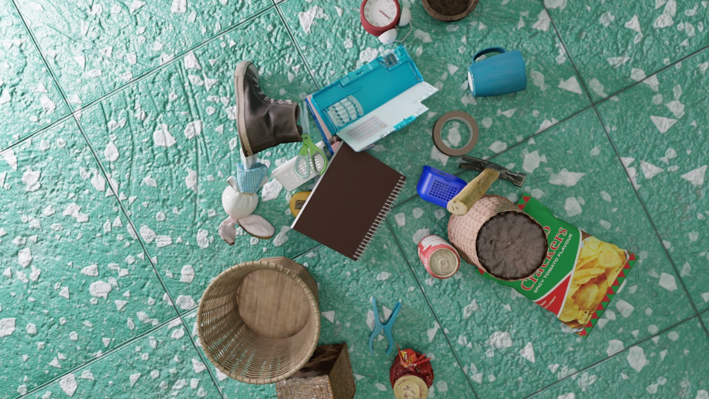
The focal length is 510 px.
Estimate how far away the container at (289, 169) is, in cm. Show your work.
Edges: (271, 177), (324, 144)
True size ≈ 13.1 cm
Size in the image = sqrt((324 - 271)^2 + (177 - 144)^2) = 62 px
Depth = focal length * true size / size in the image = 510 * 13.1 / 62 = 107.8 cm
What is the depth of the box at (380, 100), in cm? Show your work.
Edges: (329, 150), (438, 89)
True size ≈ 25.2 cm
Size in the image = sqrt((438 - 329)^2 + (150 - 89)^2) = 125 px
Depth = focal length * true size / size in the image = 510 * 25.2 / 125 = 102.8 cm
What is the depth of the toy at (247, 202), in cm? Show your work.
Edges: (242, 148), (250, 234)
True size ≈ 17.9 cm
Size in the image = sqrt((250 - 242)^2 + (234 - 148)^2) = 86 px
Depth = focal length * true size / size in the image = 510 * 17.9 / 86 = 106.2 cm
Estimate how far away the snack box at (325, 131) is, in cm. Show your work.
Edges: (306, 97), (369, 148)
True size ≈ 17.1 cm
Size in the image = sqrt((369 - 306)^2 + (148 - 97)^2) = 81 px
Depth = focal length * true size / size in the image = 510 * 17.1 / 81 = 107.7 cm
